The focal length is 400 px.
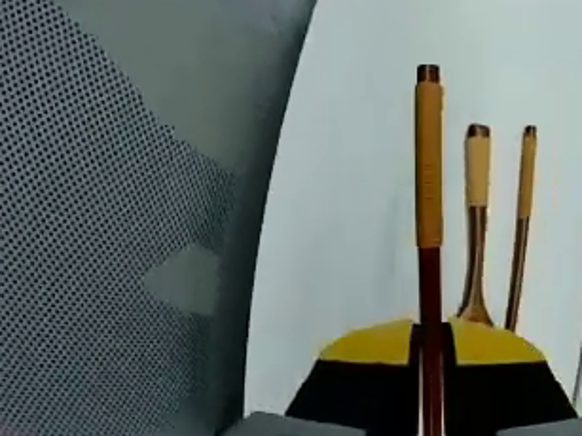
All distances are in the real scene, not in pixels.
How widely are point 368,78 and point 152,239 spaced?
185 millimetres

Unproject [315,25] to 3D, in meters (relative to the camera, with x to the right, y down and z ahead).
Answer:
(0.013, -0.146, 0.283)

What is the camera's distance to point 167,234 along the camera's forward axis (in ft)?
0.870

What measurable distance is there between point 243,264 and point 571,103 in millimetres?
277

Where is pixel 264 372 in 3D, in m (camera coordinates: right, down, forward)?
(-0.024, 0.106, 0.265)

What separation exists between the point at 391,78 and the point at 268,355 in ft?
0.689

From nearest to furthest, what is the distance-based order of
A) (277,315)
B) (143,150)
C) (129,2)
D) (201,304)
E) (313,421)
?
(313,421)
(129,2)
(143,150)
(277,315)
(201,304)

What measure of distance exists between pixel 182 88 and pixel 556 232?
26.1 centimetres

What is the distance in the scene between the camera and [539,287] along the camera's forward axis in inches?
8.52

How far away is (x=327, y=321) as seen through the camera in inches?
10.08

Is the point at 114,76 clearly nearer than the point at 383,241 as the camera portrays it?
Yes

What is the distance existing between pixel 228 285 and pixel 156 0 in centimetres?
20.7

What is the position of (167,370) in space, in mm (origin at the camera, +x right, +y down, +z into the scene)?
(-96, 112, 271)

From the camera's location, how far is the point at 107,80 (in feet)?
0.681

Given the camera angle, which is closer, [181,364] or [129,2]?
[129,2]

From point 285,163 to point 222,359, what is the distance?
16.8 centimetres

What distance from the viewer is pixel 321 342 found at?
25.6cm

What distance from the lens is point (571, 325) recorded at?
0.207m

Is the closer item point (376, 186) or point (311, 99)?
point (376, 186)

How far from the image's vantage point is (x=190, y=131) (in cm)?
26.5

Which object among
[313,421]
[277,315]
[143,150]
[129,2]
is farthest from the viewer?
[277,315]

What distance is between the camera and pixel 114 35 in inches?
7.91

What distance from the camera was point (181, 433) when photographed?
11.05 inches
